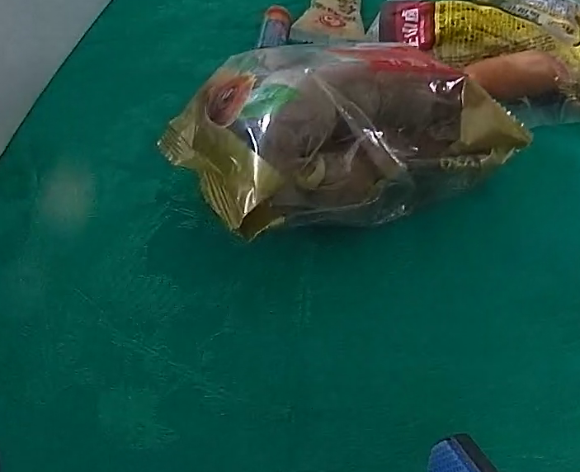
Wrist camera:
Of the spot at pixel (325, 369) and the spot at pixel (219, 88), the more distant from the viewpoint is the spot at pixel (219, 88).
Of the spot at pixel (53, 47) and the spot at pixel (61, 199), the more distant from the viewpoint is the spot at pixel (53, 47).
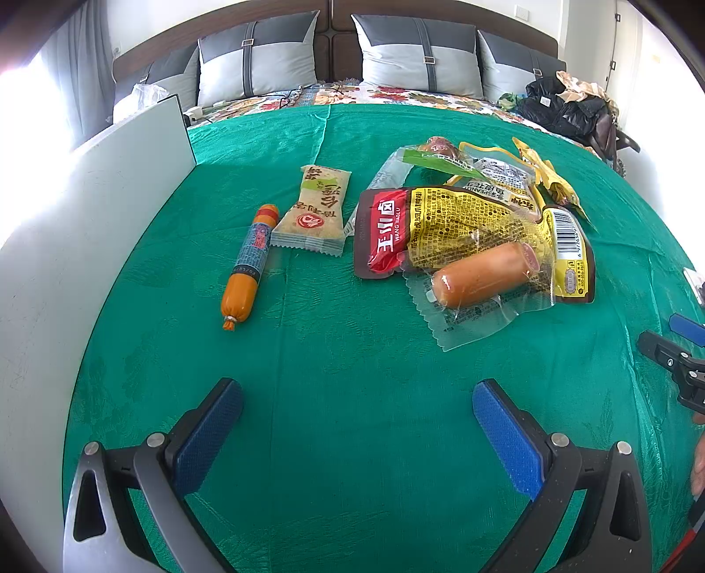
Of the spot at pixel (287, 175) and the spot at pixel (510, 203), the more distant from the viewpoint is the spot at pixel (287, 175).
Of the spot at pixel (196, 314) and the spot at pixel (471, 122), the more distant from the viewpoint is the spot at pixel (471, 122).
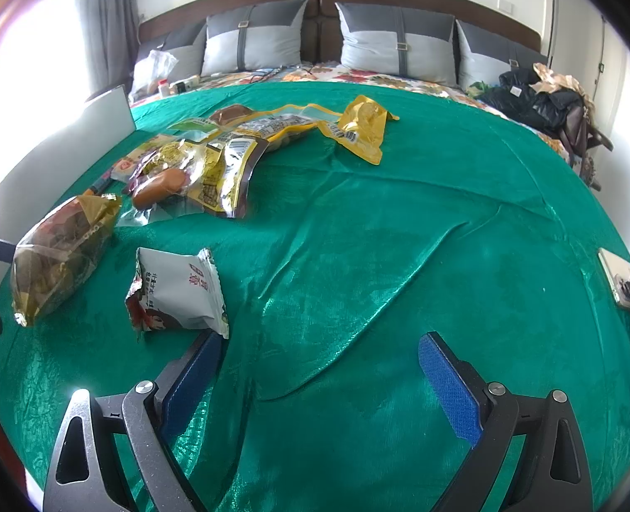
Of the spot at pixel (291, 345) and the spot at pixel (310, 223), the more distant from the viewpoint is the spot at pixel (310, 223).
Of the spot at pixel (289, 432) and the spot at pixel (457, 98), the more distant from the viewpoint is the spot at pixel (457, 98).
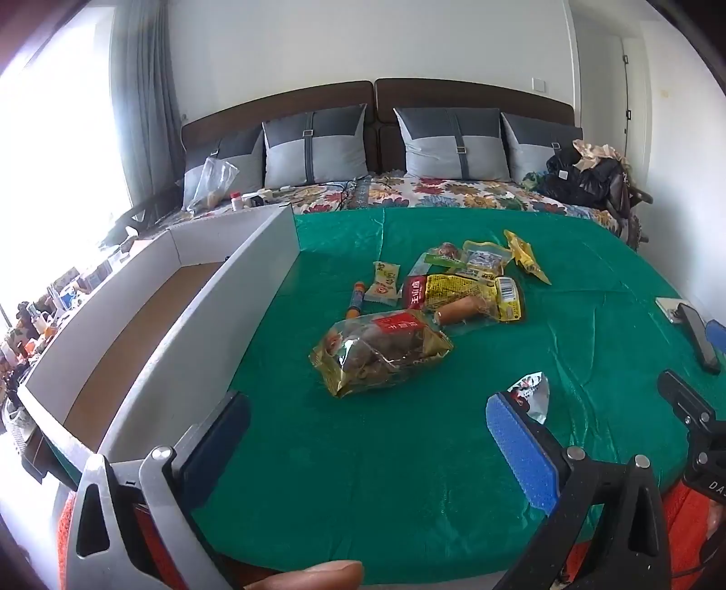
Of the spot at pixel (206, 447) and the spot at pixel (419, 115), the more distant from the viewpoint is the spot at pixel (419, 115).
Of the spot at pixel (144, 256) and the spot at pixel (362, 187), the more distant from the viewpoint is the spot at pixel (362, 187).
